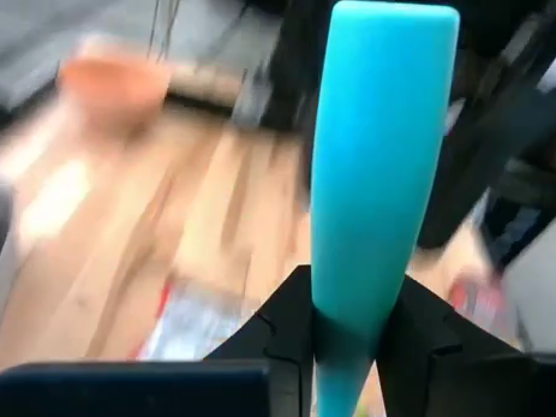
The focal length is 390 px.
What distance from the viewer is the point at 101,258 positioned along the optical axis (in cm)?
44.1

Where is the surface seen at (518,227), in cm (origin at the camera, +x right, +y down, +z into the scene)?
(49.9, 4.0, 77.4)

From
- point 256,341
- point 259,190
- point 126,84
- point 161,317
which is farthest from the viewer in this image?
point 126,84

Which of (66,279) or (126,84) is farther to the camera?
(126,84)

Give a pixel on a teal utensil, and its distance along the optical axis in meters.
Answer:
[377, 149], 0.061 meters

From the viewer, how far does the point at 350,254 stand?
7.1cm

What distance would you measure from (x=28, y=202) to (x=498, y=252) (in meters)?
0.866

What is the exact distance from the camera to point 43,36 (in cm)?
241.8

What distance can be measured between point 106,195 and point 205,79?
364 mm

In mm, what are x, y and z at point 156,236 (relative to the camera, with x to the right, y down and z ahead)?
(-147, 34, 483)

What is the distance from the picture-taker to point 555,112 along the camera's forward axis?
13.0cm

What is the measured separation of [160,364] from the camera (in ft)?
0.120

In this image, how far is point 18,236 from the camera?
0.440 meters

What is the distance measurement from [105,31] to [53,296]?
282.1 centimetres

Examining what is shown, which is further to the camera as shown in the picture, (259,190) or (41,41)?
(41,41)

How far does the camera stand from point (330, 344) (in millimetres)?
81

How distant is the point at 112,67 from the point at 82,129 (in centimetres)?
11.6

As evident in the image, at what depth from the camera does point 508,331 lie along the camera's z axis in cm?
43.4
